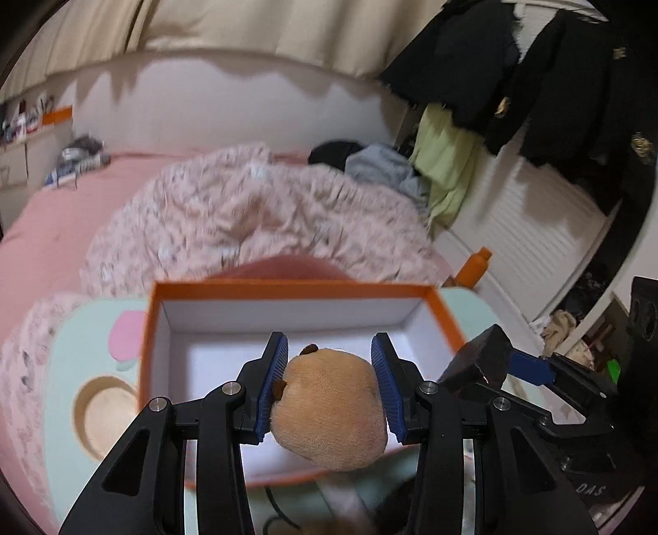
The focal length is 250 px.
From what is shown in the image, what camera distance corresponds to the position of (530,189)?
0.623 m

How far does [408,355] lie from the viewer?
0.818ft

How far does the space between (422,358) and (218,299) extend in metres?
0.205

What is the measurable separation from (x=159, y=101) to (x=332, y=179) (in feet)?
3.113

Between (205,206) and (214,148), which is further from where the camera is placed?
(214,148)

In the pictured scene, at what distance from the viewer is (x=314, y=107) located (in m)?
1.065

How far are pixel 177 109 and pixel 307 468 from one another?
1.365 metres

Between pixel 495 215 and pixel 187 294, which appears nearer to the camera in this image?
pixel 187 294

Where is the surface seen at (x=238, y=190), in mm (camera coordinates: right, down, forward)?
(-181, -174, 474)

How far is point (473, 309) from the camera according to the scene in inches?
13.67

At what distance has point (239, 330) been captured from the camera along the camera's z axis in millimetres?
198

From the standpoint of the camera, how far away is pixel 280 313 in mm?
197

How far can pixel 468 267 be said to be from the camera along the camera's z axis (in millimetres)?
722

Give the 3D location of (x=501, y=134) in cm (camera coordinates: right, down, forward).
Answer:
(54.4, -44.3, 56.0)

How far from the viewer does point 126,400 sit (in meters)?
0.138

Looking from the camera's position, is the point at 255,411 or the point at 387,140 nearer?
the point at 255,411

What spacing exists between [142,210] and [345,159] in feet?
2.991
